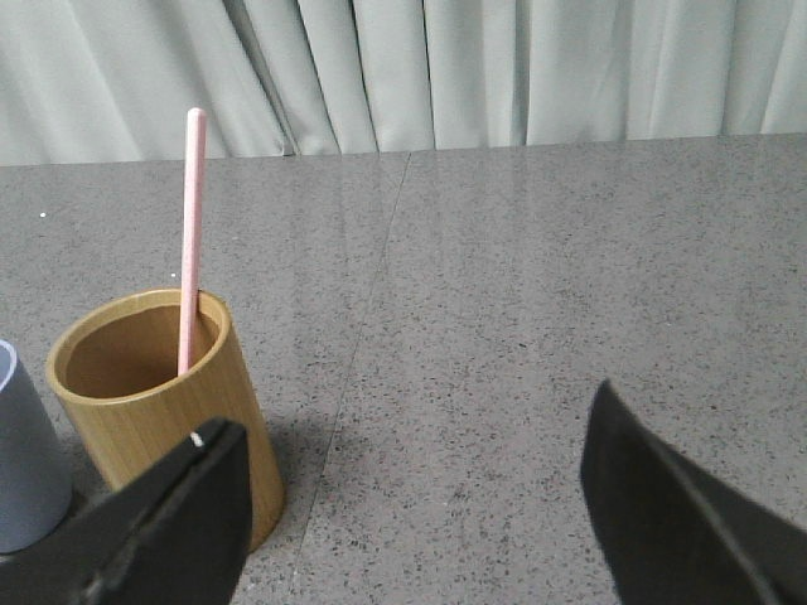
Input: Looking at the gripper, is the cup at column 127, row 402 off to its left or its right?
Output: Left.
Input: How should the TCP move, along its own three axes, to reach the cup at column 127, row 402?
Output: 0.115 metres to the left, 0.063 metres down, 0.125 metres forward.
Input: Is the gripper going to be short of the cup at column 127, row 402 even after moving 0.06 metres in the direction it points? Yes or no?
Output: Yes.
